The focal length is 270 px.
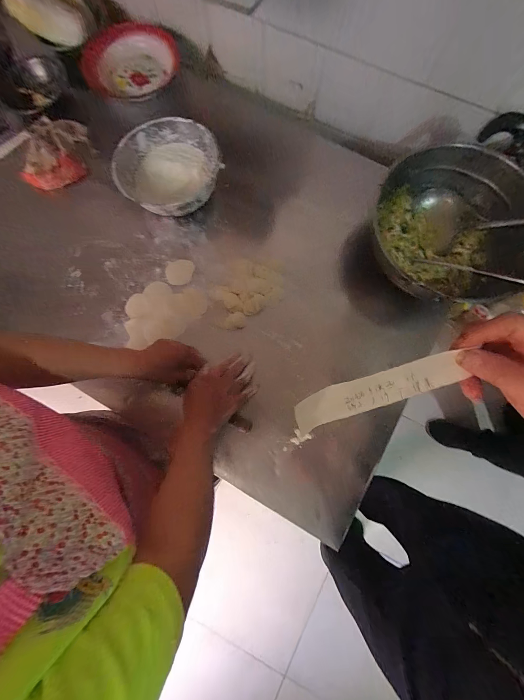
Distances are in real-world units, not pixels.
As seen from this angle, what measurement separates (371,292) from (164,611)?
0.68 metres

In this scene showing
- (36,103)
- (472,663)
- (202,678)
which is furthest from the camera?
(202,678)

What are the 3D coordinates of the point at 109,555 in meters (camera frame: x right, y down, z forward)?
(-0.124, 0.168, 0.218)

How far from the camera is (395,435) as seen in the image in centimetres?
127.9

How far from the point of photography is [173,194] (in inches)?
24.05

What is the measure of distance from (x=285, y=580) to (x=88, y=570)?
1.62m

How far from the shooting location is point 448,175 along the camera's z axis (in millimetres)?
586

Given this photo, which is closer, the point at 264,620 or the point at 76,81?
the point at 76,81

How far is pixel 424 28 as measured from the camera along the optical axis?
553mm

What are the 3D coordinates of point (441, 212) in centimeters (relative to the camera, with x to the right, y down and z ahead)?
(39.6, -30.3, 59.1)

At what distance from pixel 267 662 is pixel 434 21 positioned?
2.12 m

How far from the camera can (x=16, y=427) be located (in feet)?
0.78

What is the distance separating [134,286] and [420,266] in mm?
622

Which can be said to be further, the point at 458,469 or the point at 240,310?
the point at 458,469

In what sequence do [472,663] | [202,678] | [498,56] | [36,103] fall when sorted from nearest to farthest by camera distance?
1. [472,663]
2. [498,56]
3. [36,103]
4. [202,678]

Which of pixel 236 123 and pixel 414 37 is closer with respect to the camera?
pixel 414 37

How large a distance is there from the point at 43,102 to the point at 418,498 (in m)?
1.42

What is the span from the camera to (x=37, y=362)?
37.1 centimetres

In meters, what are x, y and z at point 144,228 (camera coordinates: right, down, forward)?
(-0.276, -0.285, 0.629)

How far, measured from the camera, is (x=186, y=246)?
61.7 centimetres

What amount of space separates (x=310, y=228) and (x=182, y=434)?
0.66 metres

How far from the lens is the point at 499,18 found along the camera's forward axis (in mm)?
472

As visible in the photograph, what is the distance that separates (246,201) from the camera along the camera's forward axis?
2.428 feet
